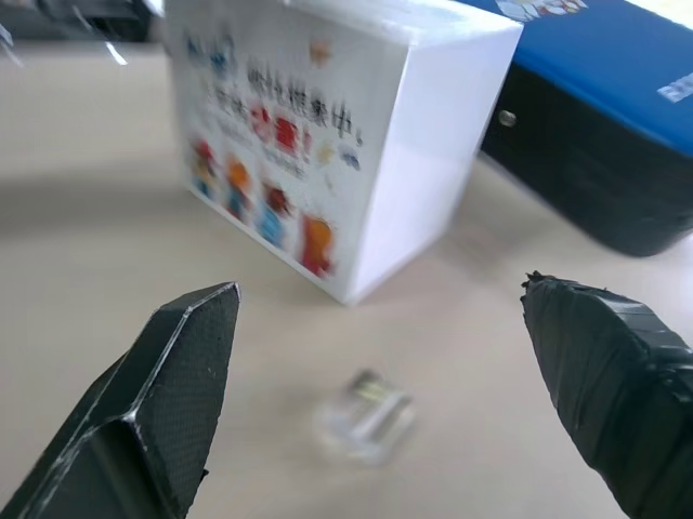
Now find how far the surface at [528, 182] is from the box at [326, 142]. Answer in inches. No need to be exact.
around 10 inches
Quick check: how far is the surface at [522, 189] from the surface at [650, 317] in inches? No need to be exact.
around 14 inches
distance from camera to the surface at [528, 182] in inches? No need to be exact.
around 15 inches
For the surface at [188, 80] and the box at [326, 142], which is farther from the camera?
the surface at [188, 80]
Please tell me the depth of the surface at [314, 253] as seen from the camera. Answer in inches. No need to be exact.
around 10 inches
